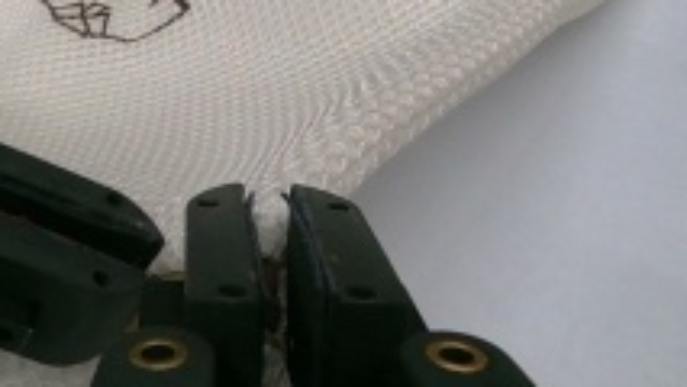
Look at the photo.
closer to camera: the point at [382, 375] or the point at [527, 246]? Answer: The point at [382, 375]
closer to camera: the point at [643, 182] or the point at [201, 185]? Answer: The point at [201, 185]
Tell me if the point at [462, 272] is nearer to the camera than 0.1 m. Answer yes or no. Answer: No
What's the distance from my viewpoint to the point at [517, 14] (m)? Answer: 0.209 m
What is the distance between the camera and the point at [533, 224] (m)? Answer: 0.203 m
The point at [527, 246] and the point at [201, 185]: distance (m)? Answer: 0.088 m
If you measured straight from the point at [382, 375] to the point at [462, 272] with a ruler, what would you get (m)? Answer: 0.114 m
